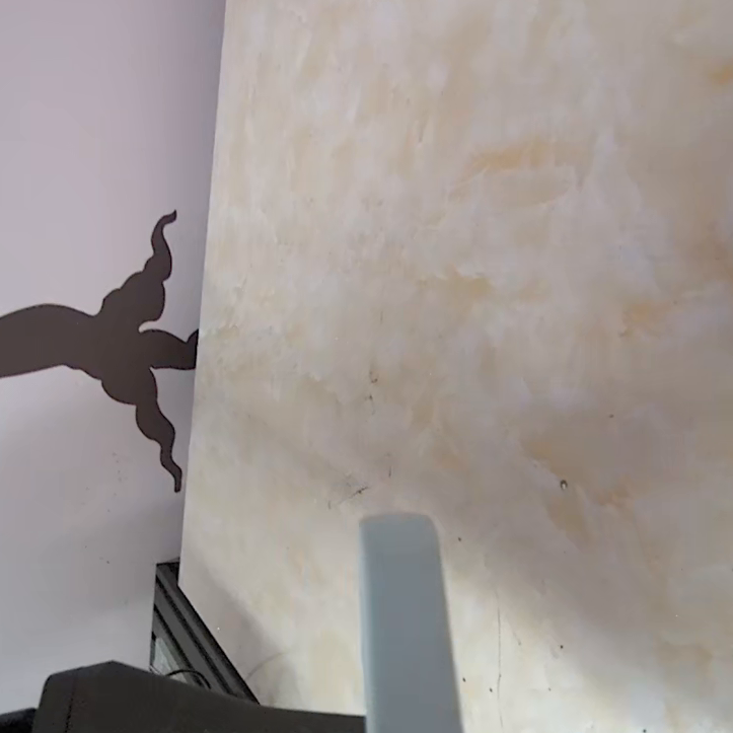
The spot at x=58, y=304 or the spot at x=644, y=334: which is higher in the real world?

spot at x=58, y=304

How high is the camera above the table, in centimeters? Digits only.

20.3

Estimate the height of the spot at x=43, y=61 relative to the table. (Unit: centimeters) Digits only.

12.0

